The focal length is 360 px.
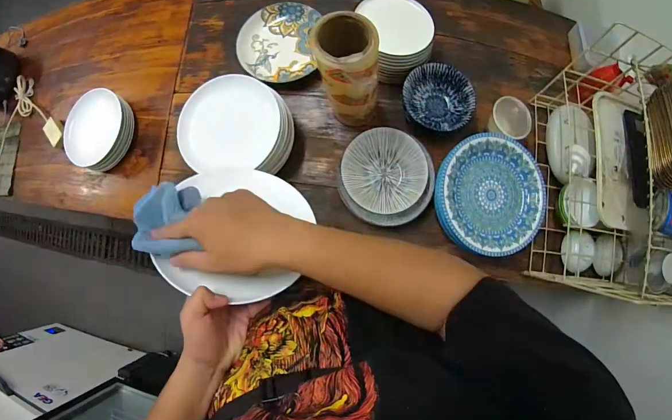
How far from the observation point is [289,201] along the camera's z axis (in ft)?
1.55

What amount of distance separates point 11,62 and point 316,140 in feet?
4.07

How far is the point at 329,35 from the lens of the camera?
0.47 metres

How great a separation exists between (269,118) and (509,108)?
492 millimetres

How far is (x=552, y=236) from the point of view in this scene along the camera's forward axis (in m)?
0.74

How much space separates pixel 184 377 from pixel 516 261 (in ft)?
2.23

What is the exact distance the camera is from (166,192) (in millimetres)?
408

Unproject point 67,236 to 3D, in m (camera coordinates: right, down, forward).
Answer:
(-1.509, 0.142, 1.584)

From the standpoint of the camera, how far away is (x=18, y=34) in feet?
2.95

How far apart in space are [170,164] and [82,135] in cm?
25.9

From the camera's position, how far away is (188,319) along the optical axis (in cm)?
34.0

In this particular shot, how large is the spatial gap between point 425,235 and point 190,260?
0.53m

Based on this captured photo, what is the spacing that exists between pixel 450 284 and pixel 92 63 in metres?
1.14

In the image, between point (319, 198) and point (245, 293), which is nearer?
point (245, 293)

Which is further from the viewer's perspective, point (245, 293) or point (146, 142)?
point (146, 142)

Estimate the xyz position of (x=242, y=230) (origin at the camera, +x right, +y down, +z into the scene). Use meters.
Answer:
(-0.095, 0.021, 0.355)

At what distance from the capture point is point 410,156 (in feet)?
2.35

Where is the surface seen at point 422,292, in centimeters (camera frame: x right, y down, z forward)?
(9.2, 8.4, 35.4)

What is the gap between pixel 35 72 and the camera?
0.87 metres

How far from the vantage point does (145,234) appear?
1.241 ft
